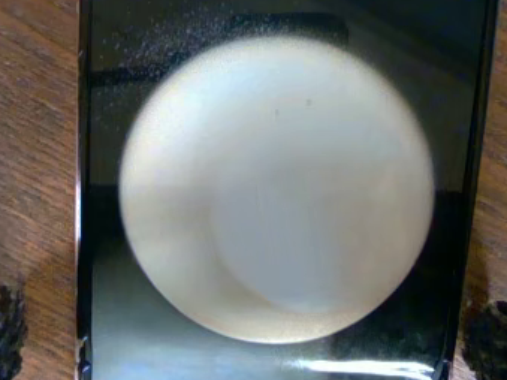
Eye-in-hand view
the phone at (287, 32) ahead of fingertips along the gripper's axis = 15 mm.
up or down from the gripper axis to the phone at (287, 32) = Up.
